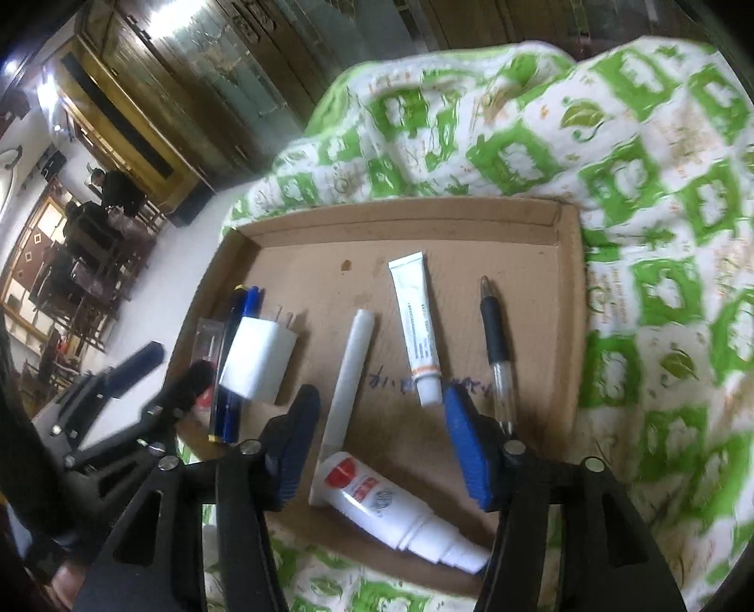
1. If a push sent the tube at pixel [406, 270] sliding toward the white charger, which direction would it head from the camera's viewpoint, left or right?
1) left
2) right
1) left
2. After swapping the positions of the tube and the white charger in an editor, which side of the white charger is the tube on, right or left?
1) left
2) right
1) left
